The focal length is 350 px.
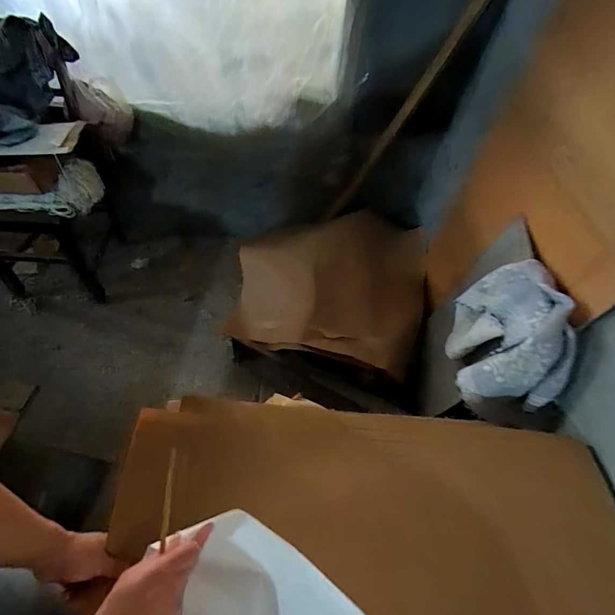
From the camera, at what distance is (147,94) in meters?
1.17

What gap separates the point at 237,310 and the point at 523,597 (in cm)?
113.2

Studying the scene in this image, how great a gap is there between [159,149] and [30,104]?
0.43 meters

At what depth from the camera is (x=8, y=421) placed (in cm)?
94.6

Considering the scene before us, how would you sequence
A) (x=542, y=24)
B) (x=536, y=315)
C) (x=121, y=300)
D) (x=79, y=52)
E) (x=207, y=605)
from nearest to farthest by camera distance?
(x=207, y=605), (x=536, y=315), (x=542, y=24), (x=79, y=52), (x=121, y=300)

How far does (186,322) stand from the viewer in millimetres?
1485

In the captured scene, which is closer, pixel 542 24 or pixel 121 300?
pixel 542 24

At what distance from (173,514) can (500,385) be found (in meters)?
0.63

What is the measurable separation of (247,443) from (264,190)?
4.271 ft

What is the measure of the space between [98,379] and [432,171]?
1507mm

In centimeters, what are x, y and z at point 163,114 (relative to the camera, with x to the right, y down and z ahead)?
(-53.4, -71.2, 123.2)

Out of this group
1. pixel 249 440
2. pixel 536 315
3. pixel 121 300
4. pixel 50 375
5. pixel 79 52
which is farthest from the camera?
pixel 121 300

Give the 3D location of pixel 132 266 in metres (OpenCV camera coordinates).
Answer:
(-0.827, -0.194, 1.588)

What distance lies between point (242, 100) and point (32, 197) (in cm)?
77.5

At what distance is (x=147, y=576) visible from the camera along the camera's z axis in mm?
367

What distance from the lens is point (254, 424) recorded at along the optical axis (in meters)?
0.61

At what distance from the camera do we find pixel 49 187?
3.372 feet

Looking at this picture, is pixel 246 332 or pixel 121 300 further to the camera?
pixel 121 300

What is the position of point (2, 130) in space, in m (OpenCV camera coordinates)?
(-0.868, -0.504, 0.921)

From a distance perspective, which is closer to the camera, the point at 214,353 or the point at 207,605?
the point at 207,605

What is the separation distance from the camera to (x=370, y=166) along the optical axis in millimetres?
1486

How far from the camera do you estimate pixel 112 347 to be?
53.51 inches

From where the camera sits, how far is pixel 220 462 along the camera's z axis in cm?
57.3
